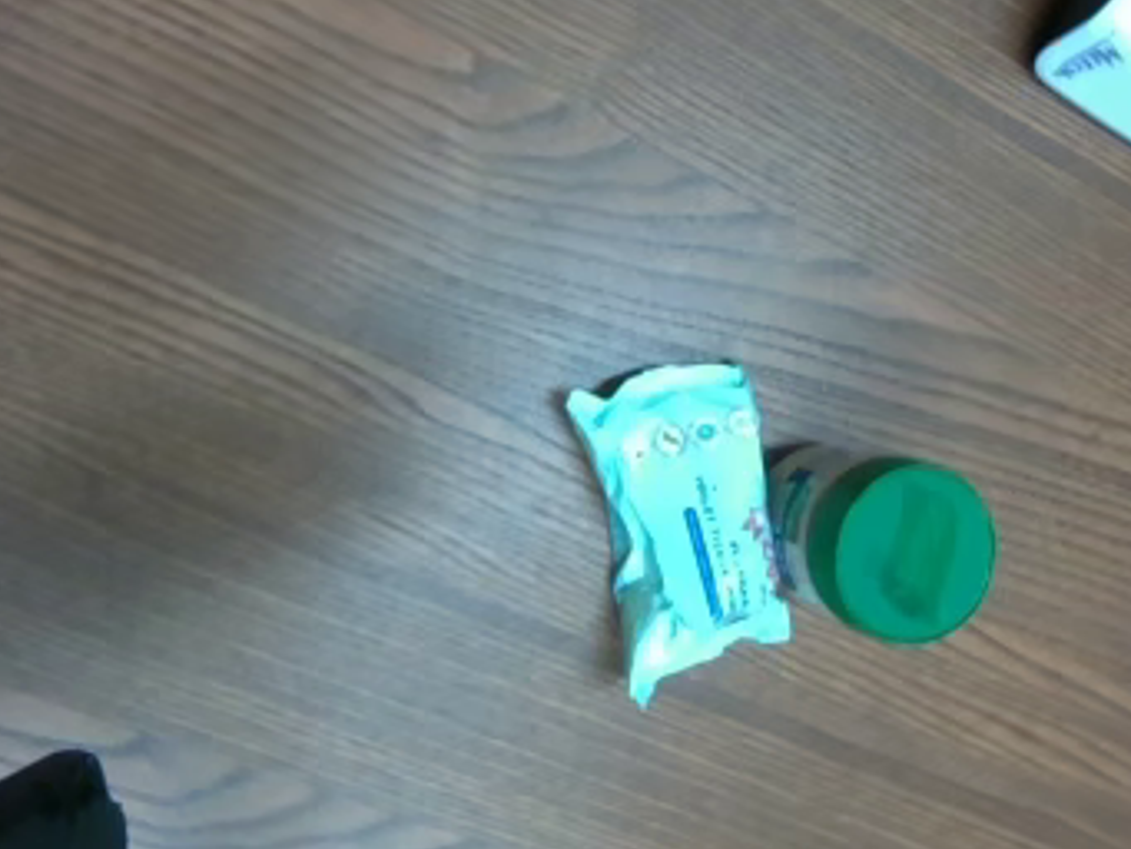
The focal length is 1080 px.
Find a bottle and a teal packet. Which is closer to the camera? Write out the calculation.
Bottle: pixel (877, 515), depth: about 38.1 cm
Teal packet: pixel (671, 432), depth: about 42.3 cm
Comparison: 38.1 < 42.3
Closer: bottle
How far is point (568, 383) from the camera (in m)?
0.433
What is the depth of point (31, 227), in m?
0.377
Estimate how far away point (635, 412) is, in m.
0.421
